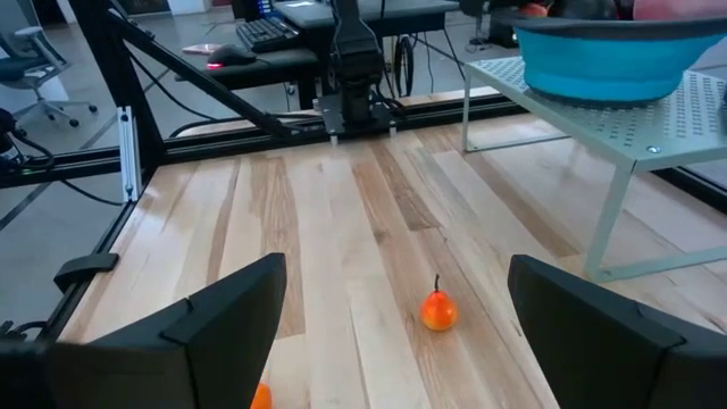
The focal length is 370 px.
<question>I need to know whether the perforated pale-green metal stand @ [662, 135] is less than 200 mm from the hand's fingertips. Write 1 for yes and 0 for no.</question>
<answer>0</answer>
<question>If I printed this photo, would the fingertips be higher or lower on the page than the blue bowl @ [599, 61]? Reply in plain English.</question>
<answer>In the photo, the fingertips appear lower than the blue bowl @ [599, 61].</answer>
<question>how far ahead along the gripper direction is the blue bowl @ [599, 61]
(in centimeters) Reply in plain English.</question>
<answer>The axial distance from the jaws to the blue bowl @ [599, 61] is 25.0 cm.</answer>
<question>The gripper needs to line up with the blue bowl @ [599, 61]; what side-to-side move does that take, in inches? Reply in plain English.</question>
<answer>Compared with the fingertips, the blue bowl @ [599, 61] sits off to the side by 7.6 in to the right.</answer>
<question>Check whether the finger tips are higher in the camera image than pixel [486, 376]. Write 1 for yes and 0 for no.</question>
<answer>1.</answer>
